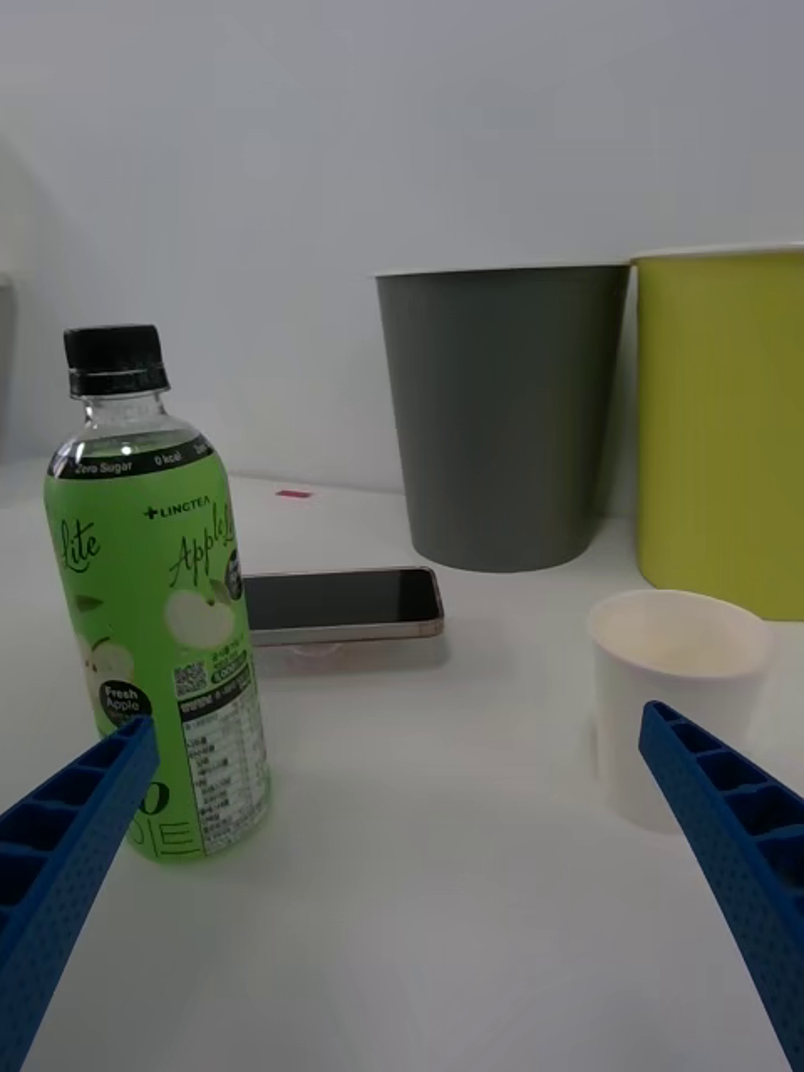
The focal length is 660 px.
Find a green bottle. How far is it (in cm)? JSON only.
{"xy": [141, 526], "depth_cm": 21.2}
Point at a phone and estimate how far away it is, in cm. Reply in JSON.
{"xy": [414, 600], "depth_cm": 39.8}
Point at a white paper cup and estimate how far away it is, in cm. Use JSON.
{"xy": [679, 633], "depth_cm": 28.9}
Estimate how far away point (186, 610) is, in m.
0.228
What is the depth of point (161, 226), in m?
0.761
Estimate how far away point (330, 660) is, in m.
0.411
